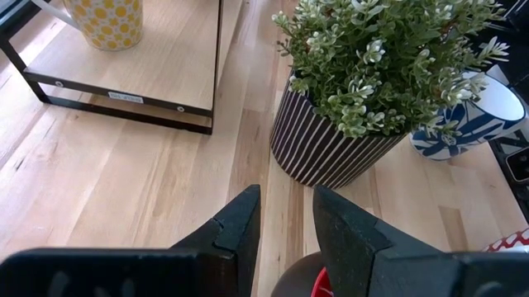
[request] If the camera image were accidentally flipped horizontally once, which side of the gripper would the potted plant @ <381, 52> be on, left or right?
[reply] left
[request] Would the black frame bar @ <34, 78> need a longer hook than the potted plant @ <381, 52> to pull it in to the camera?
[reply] yes
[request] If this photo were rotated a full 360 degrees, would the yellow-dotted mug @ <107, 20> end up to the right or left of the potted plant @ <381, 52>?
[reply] left
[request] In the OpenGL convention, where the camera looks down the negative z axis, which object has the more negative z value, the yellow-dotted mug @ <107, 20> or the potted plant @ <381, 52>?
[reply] the yellow-dotted mug
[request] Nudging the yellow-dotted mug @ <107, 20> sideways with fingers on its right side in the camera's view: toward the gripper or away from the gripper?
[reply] away from the gripper
